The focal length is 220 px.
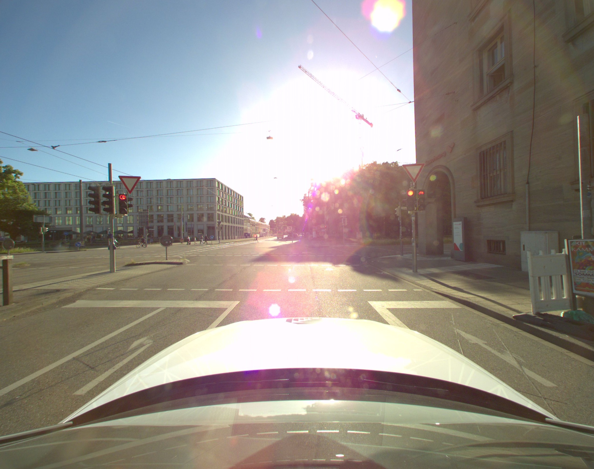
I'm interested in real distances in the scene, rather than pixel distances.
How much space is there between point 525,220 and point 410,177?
12.7 ft

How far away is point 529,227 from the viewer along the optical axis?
23.9ft

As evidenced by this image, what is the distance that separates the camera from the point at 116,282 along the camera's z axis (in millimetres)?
7298

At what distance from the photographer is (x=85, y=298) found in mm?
5597

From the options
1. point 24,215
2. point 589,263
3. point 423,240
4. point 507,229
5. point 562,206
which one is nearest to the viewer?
point 589,263

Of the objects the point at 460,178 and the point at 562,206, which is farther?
the point at 460,178

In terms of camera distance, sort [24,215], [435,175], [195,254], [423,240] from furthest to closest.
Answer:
[24,215] > [195,254] > [423,240] > [435,175]

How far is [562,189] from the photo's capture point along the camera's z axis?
6.36 meters

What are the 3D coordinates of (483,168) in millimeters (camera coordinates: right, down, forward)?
(7525, -2644, 9172)

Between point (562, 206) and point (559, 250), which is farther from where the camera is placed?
point (562, 206)

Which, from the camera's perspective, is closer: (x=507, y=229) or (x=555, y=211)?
(x=555, y=211)

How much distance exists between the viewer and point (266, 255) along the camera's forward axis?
16.3 m

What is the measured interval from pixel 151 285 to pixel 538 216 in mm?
12399

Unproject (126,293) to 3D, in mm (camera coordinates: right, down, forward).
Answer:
(-4748, 1610, 6033)

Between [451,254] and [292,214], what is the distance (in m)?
66.3

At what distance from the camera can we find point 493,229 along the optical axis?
8688 millimetres

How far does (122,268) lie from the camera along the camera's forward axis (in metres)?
10.5

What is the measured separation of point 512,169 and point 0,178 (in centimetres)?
7076

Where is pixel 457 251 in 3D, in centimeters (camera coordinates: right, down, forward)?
(718, 82, 1022)

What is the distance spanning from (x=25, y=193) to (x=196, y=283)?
54.4 meters

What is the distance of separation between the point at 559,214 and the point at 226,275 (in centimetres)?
1076

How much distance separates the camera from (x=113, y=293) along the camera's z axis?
6139 millimetres

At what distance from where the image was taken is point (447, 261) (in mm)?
10142
